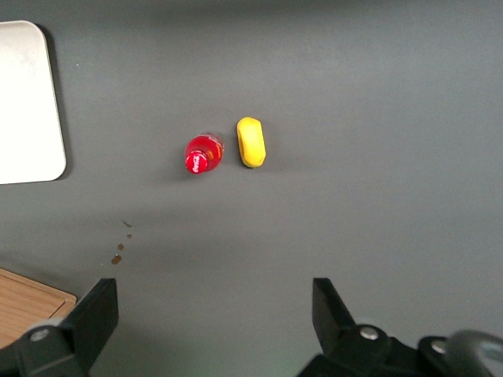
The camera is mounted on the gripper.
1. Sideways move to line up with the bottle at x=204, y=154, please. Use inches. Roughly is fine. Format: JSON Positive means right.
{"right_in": -1}
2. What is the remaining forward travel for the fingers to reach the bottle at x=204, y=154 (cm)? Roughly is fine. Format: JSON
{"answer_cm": 26}
